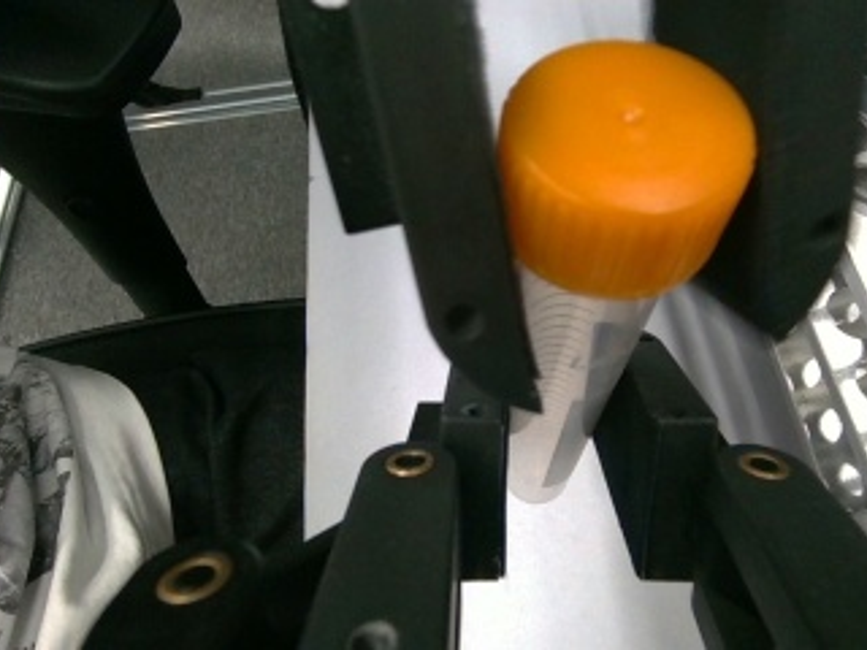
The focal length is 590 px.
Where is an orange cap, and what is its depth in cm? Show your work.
Position in the image: (627, 147)
Endpoints: (502, 169), (751, 169)
Size in the image = 751 - 502 = 249 px
True size: about 1.7 cm
Distance = focal length * true size / size in the image = 590 * 1.7 / 249 = 4.0 cm
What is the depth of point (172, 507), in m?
0.321
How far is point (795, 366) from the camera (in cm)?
20.5
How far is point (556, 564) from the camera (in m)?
0.202
